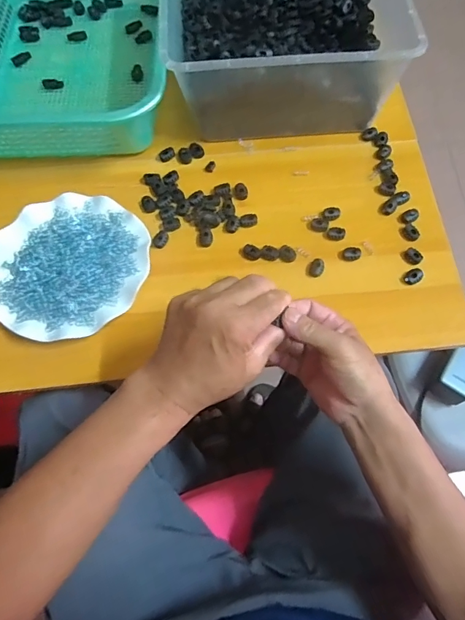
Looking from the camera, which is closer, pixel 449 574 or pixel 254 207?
pixel 449 574

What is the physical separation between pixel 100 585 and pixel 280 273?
37.4cm

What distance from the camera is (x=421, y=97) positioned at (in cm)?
104.6

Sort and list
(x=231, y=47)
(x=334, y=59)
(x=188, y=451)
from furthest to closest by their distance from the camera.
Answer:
1. (x=188, y=451)
2. (x=231, y=47)
3. (x=334, y=59)

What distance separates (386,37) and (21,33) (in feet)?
1.800

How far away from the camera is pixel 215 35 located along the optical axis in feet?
1.746

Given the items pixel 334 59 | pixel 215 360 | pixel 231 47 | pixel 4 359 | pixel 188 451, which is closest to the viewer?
pixel 215 360

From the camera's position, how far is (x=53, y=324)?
1.572 feet

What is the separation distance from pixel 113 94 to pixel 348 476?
1.958 ft

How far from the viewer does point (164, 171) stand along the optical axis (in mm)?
563

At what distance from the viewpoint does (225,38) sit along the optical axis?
54.8 cm

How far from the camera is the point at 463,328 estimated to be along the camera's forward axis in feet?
1.572

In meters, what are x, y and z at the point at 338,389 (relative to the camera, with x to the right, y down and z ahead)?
(0.093, 0.069, 0.364)

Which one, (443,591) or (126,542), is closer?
(443,591)

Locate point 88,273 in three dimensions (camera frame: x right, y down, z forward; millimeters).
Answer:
(-161, -43, 490)

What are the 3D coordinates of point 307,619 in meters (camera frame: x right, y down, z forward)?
(0.070, 0.280, 0.396)

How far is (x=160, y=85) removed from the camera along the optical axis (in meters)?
0.489

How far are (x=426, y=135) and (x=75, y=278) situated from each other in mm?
1038

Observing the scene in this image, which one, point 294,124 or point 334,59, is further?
point 294,124

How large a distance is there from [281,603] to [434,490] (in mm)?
195

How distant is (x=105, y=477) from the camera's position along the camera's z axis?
33.0 centimetres

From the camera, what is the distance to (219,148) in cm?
57.2

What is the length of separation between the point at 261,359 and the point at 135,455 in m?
0.123
